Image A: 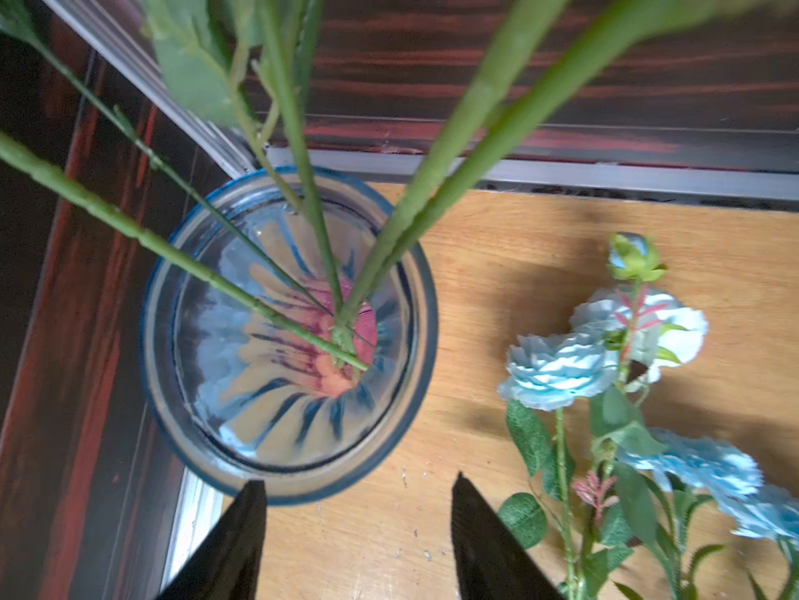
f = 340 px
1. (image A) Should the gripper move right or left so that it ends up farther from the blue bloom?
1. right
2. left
2
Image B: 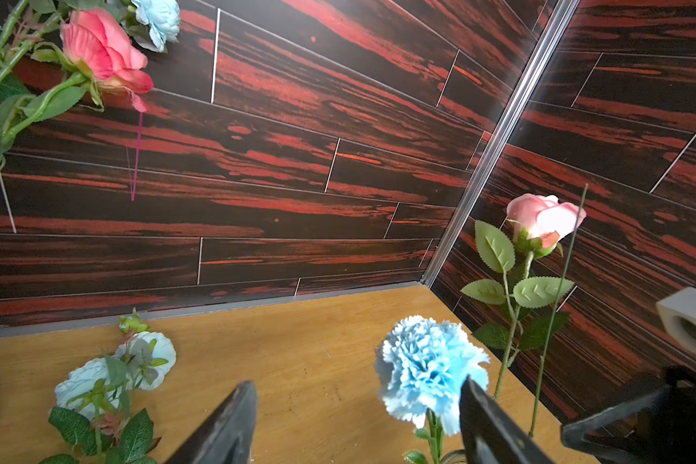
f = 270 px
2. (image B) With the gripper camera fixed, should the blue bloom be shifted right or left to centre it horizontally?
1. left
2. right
2
